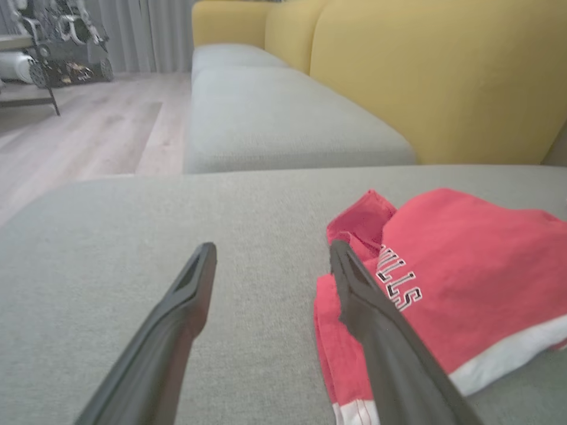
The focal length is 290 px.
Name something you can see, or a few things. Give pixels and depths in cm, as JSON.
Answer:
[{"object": "garment", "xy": [484, 283], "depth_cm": 20.9}]

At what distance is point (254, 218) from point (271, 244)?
50 millimetres

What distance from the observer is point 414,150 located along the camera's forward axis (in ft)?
2.504

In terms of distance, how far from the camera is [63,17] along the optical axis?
97.86 inches

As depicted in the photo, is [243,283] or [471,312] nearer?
[471,312]

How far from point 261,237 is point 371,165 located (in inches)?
18.23

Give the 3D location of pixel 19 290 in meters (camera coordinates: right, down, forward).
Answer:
(-0.244, 0.072, 0.245)

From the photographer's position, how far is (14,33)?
2.562 m

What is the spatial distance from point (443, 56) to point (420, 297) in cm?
70.1

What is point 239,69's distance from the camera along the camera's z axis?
51.81 inches

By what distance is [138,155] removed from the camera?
4.503 ft

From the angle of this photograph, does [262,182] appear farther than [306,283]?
Yes

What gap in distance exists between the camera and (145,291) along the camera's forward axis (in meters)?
0.248

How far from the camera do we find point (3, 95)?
221.9 centimetres

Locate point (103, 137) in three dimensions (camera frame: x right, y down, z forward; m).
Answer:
(-0.996, -0.417, 1.549)

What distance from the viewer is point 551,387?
20.4cm

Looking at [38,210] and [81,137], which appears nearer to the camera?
[38,210]

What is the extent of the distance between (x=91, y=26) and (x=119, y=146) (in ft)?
6.669
